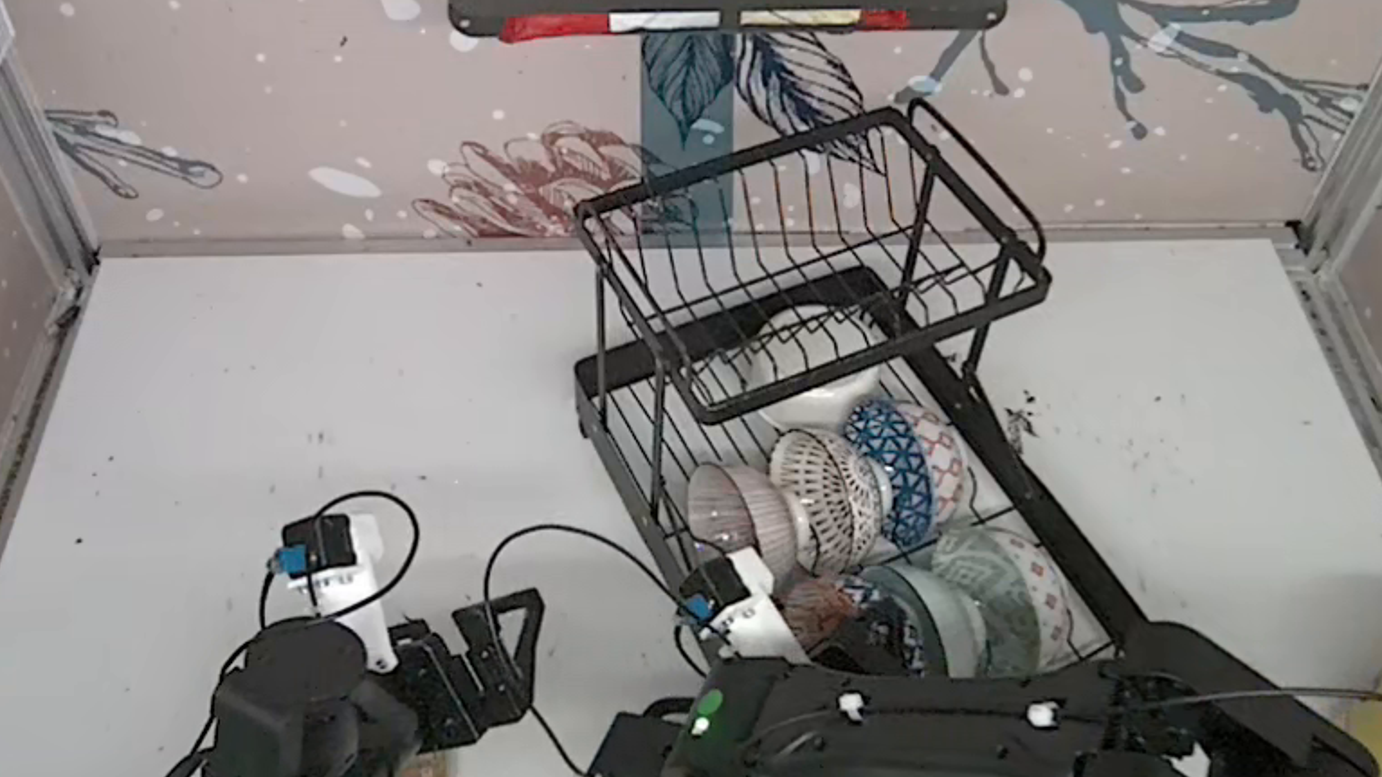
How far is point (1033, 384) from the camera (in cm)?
112.5
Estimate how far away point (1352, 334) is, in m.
1.224
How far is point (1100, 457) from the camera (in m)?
1.079
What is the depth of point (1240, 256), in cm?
122.7
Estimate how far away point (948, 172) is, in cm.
94.5
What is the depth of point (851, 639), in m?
0.750
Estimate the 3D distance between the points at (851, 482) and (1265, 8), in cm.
55.9
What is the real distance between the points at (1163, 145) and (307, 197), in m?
0.797
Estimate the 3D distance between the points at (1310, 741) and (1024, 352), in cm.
65.9
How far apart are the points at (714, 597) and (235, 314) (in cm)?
63.1
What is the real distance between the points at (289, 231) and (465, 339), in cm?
21.5
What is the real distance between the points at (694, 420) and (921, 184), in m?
0.296
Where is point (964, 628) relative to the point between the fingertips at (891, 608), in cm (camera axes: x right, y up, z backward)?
5.8, -2.1, -4.1
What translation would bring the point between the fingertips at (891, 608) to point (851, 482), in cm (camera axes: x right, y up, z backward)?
-1.2, 7.3, -8.3
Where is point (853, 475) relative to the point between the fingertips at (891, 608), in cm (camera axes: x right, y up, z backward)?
-0.9, 7.8, -9.0
